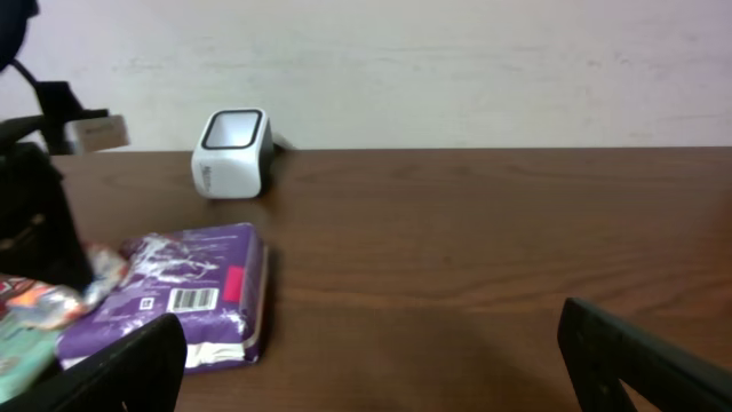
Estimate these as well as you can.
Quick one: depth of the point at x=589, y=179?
Around 0.506 meters
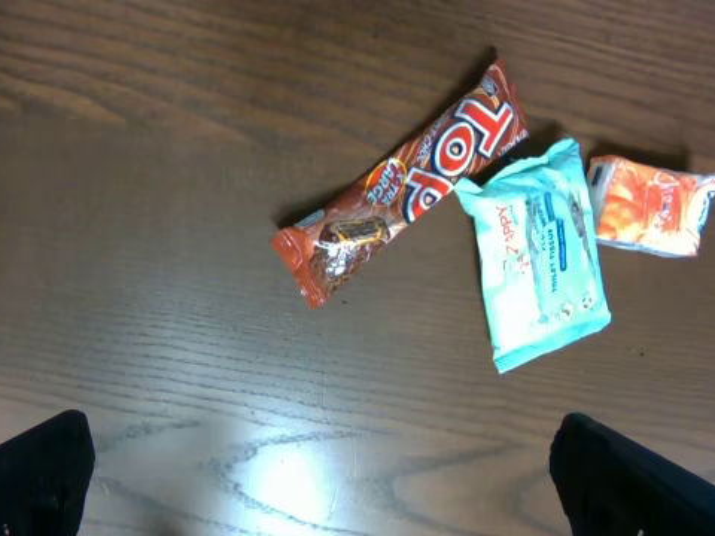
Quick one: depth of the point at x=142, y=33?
Around 0.270 meters
